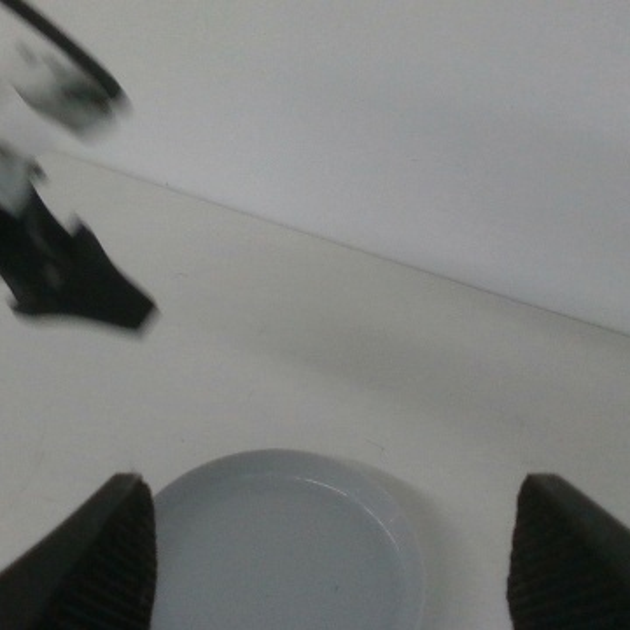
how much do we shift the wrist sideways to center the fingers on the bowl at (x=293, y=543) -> 0.01 m left, more or less.
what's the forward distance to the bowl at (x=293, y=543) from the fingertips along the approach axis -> Around 0.33 m forward.
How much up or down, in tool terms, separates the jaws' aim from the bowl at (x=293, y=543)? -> Offset is 0.24 m down.
